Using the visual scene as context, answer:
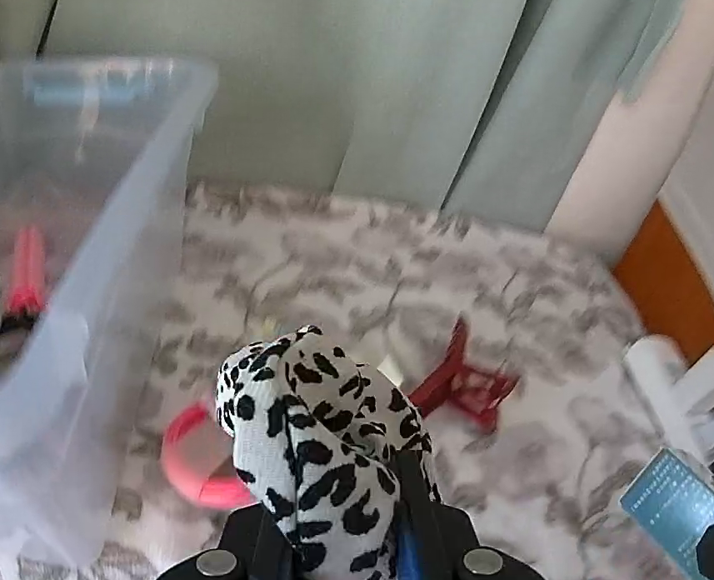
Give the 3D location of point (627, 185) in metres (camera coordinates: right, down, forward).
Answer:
(0.295, -0.119, 0.499)

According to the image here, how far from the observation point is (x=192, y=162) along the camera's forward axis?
0.449 m

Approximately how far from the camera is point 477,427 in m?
0.334

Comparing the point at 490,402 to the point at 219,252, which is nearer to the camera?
the point at 490,402

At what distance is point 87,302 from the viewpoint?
143 mm

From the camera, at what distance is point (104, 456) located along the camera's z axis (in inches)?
8.67

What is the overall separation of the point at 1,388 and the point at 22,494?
58mm

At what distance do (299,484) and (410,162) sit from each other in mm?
408

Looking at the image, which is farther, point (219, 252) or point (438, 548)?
point (219, 252)

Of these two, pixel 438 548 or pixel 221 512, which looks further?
pixel 221 512

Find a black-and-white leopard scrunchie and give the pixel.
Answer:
(323, 429)

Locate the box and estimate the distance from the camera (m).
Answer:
(673, 512), 0.127 m

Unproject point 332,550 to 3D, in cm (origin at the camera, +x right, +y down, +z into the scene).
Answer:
(-0.4, 4.7, 8.5)

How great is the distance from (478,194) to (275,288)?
228 millimetres

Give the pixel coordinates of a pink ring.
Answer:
(198, 454)

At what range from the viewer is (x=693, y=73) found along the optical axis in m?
0.397

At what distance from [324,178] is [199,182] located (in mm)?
119

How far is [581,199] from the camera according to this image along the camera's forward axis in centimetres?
52.3

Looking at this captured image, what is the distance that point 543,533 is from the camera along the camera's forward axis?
0.917ft

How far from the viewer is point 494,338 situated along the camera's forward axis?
1.332 ft
